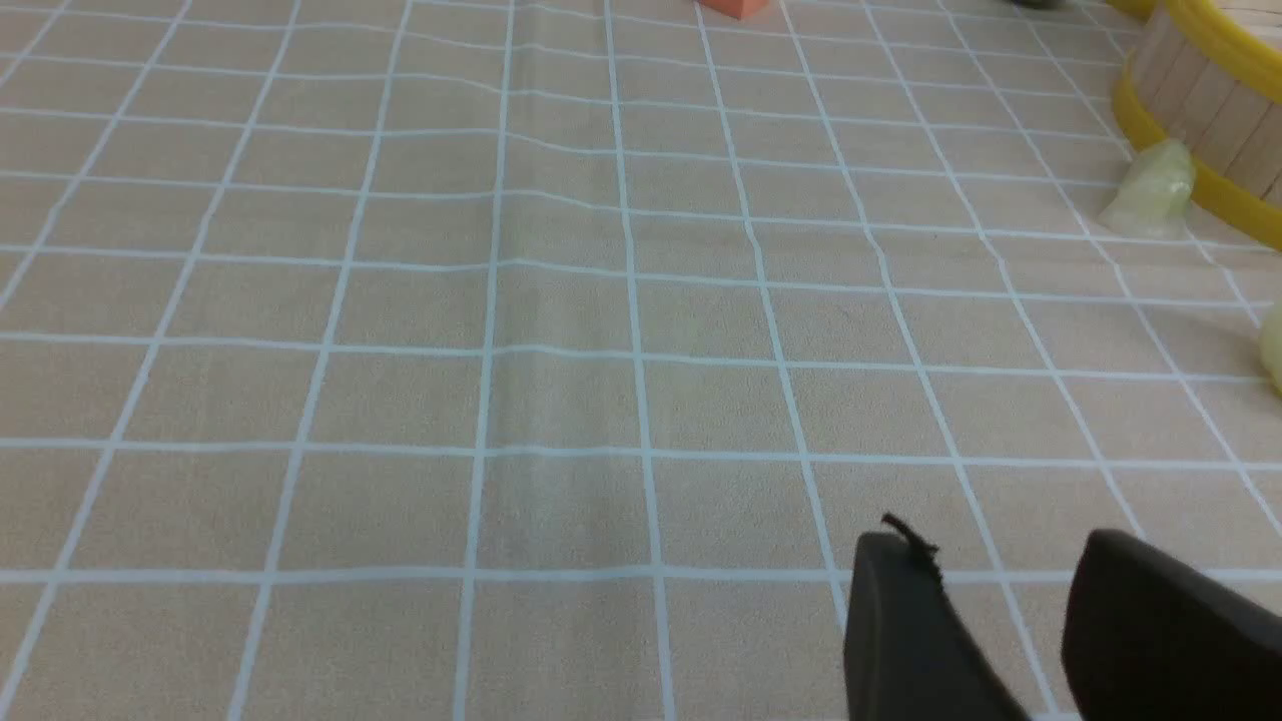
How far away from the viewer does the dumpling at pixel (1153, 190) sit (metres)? The camera is 0.383 metres from the dumpling at pixel (1153, 190).
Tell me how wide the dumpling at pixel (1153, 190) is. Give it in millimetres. Around 28 millimetres, I'd say.
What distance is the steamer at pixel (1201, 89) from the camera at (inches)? The depth is 15.2 inches.
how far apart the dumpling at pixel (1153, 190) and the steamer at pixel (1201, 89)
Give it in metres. Around 0.050 metres, point to point.
